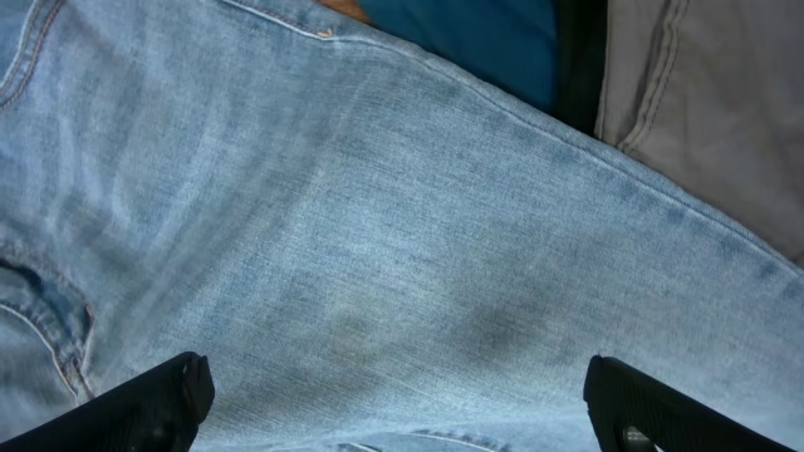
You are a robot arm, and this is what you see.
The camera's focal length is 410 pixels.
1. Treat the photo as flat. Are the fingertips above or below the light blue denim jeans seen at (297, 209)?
below
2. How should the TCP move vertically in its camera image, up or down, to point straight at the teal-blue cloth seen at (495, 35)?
up
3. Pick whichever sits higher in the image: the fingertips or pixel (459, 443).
the fingertips
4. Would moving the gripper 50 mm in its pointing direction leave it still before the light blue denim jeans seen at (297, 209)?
yes
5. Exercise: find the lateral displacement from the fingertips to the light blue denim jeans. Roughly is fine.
left: 53 mm
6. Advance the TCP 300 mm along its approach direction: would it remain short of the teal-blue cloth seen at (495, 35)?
no
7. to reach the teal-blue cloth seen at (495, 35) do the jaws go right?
yes
